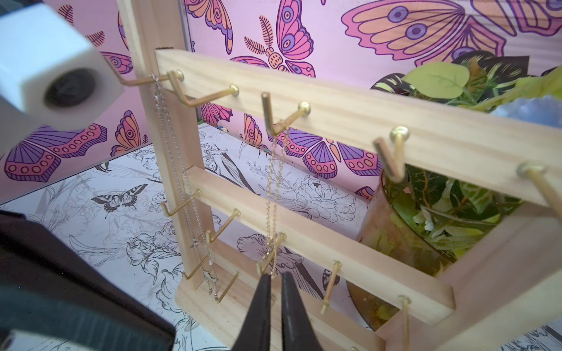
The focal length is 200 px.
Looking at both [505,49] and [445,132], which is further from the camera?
[505,49]

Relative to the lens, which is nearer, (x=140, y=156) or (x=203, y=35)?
(x=140, y=156)

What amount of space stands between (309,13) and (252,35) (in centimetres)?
14.4

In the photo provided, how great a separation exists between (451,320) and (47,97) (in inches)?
8.07

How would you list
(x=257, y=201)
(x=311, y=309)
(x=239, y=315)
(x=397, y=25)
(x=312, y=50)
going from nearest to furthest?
(x=257, y=201), (x=311, y=309), (x=239, y=315), (x=397, y=25), (x=312, y=50)

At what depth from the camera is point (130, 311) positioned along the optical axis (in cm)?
7.3

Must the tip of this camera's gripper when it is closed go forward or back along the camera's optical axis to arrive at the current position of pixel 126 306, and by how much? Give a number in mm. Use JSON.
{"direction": "back", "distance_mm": 22}

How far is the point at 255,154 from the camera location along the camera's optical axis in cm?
52.5

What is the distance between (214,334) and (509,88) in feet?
1.371

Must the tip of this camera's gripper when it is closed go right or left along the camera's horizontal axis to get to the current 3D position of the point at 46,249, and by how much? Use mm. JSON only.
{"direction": "left", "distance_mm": 87}

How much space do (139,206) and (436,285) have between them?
0.428 m

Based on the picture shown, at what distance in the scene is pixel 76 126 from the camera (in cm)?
9.0

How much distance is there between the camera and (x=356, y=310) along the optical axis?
26.5 centimetres

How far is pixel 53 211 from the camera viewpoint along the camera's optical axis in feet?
1.130

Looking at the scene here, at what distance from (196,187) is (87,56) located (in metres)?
0.106

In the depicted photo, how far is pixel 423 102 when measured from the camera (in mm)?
77

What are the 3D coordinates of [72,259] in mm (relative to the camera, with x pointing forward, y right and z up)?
(78, -80, -32)

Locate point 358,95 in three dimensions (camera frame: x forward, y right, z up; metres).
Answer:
(0.079, 0.033, 0.029)

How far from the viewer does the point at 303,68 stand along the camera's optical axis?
41.3 cm

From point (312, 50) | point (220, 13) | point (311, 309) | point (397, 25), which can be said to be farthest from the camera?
point (220, 13)

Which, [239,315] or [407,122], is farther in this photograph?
[239,315]

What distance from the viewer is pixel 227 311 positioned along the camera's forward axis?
241mm

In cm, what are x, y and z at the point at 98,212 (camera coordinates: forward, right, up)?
(35.1, -31.6, -6.7)

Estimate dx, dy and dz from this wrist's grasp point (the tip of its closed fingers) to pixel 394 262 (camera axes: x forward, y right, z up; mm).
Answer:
(23, 71, 0)

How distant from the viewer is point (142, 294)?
26.0 cm

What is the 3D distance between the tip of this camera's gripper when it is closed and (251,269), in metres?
0.114

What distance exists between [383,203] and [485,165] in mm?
132
